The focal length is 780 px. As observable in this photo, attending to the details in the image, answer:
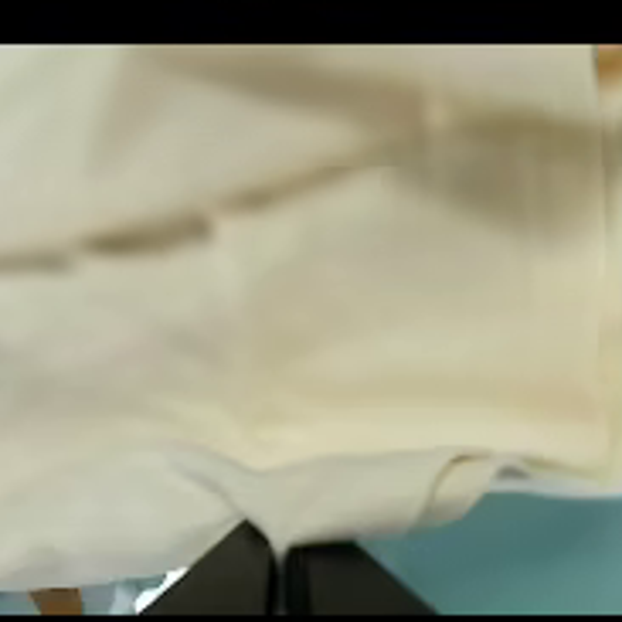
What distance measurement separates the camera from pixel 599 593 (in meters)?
0.229

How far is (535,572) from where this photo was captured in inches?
9.25

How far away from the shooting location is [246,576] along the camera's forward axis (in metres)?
0.143

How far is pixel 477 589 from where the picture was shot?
244mm

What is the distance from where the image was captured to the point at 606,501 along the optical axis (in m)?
0.220

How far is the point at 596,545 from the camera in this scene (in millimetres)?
225

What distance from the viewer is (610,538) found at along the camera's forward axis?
0.222 m

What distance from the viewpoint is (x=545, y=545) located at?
231 millimetres

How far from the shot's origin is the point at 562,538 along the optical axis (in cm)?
22.9

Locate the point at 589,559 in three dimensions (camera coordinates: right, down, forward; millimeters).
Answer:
(81, 73, 227)
